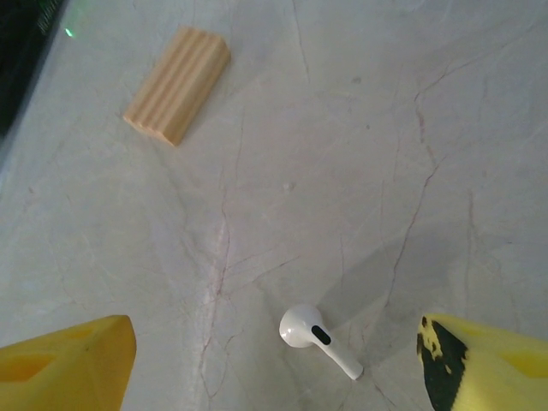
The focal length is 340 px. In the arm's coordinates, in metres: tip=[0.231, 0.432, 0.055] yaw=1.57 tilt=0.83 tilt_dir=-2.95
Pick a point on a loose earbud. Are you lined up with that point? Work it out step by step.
Loose earbud: pixel (310, 329)
Spot straight below the gripper: (293, 332)
Offset right in the image ≈ 0.006 m
Offset up in the image ≈ 0.001 m
Image right, in the arm's axes = (cos(yaw), sin(yaw)) = (cos(1.57), sin(1.57)) = (0.001, 1.000)
Image up, in the arm's axes = (-sin(yaw), cos(yaw)) = (-1.000, 0.001)
Move = offset right × image right + offset up × image up = 0.006 × (0.001, 1.000) + 0.001 × (-1.000, 0.001) = (-0.001, 0.006) m
Goal = tip + move = (0.231, 0.432) + (-0.001, 0.006) = (0.230, 0.438) m
Distance to move = √((-0.001)² + 0.006²) = 0.006 m
Lined up (within 0.02 m)? 0.006 < 0.02, so yes
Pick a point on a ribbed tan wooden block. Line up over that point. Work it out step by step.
Ribbed tan wooden block: pixel (178, 83)
Spot straight below the gripper: (293, 332)
Offset right in the image ≈ -0.055 m
Offset up in the image ≈ 0.118 m
Image right, in the arm's axes = (cos(yaw), sin(yaw)) = (cos(1.57), sin(1.57)) = (0.001, 1.000)
Image up, in the arm's axes = (-sin(yaw), cos(yaw)) = (-1.000, 0.001)
Move = offset right × image right + offset up × image up = -0.055 × (0.001, 1.000) + 0.118 × (-1.000, 0.001) = (-0.118, -0.055) m
Goal = tip + move = (0.231, 0.432) + (-0.118, -0.055) = (0.113, 0.377) m
Distance to move = √((-0.118)² + (-0.055)²) = 0.130 m
Lined up before the move (within 0.02 m)? 0.130 ≥ 0.02, so no
